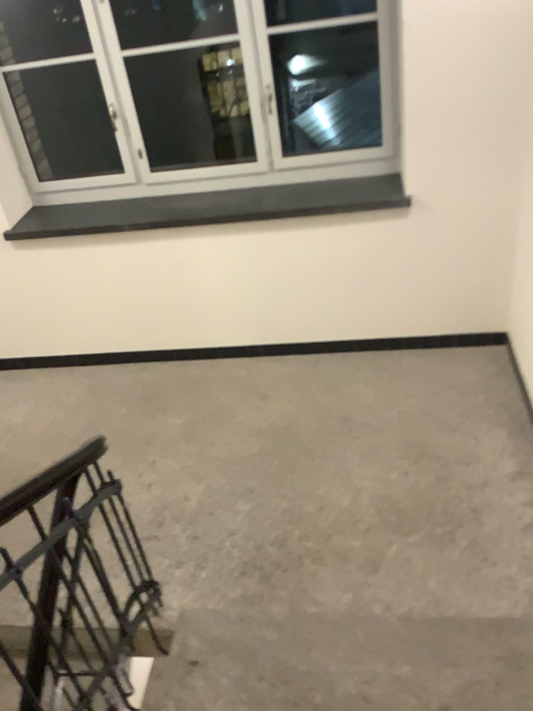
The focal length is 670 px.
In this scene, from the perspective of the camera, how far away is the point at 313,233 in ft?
12.5

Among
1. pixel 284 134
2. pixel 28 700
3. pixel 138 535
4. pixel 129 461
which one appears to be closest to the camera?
pixel 28 700

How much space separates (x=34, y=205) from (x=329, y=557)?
263cm

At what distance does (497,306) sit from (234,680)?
262 cm

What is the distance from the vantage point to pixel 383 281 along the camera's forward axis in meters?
3.91

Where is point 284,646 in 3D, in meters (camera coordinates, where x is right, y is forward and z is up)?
(0.06, 2.38, -1.03)

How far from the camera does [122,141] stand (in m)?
3.86

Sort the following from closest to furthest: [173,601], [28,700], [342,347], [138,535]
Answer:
[28,700]
[173,601]
[138,535]
[342,347]

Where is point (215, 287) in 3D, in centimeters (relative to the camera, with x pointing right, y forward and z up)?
(-31, 407, 42)

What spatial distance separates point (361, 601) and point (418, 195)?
2.09 m

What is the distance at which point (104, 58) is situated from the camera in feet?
11.8

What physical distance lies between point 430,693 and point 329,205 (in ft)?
8.11

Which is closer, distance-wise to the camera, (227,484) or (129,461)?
(227,484)

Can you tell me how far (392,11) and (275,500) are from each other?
2.41 meters

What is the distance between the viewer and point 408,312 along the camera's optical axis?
400 centimetres

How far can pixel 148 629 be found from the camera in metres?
2.33

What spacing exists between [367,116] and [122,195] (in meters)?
1.47

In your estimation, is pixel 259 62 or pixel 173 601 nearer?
pixel 173 601

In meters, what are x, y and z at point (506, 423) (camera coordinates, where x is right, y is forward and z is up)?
(1.21, 3.41, -0.34)

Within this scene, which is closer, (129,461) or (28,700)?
(28,700)

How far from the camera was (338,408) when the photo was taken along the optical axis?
3.69 meters

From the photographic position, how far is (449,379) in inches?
148

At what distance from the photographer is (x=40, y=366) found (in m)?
4.45
